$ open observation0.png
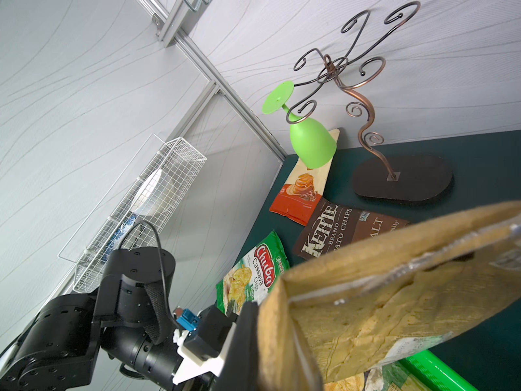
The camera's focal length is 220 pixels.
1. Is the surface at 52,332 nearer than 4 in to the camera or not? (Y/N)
N.
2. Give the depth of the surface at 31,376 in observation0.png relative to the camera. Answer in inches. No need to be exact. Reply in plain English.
Maybe 8 in.
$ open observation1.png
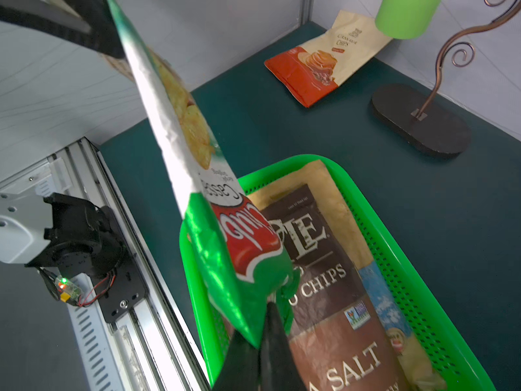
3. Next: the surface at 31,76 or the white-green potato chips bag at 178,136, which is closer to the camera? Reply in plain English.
It's the white-green potato chips bag at 178,136.
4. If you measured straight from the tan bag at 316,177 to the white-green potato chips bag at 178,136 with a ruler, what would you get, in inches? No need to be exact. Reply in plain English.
Straight line: 10 in.
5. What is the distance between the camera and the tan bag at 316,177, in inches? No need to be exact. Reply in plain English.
Its depth is about 13 in.
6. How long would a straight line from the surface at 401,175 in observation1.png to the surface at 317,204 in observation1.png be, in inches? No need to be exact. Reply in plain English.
10 in or so.
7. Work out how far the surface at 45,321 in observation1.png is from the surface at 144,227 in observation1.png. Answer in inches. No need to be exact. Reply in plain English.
Estimated: 8 in.
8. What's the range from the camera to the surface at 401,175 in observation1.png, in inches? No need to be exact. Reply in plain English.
18 in from the camera.
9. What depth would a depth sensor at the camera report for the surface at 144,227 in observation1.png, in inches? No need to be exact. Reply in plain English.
Its depth is about 17 in.
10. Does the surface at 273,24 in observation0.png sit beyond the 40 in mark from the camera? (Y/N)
N.
